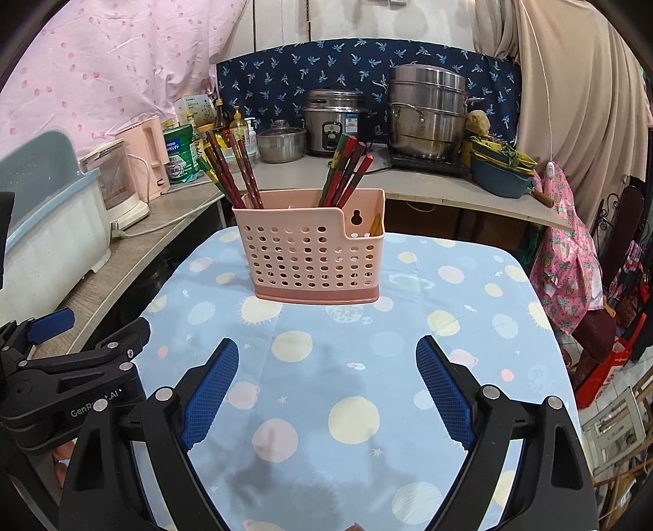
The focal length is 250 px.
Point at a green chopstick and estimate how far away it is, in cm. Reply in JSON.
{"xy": [343, 137], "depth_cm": 22.1}
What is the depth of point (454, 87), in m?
0.539
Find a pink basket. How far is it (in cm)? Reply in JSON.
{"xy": [307, 255], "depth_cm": 31.1}
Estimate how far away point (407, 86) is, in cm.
58.8
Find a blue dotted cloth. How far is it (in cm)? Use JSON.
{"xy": [327, 434], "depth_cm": 21.5}
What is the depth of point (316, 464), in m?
0.190
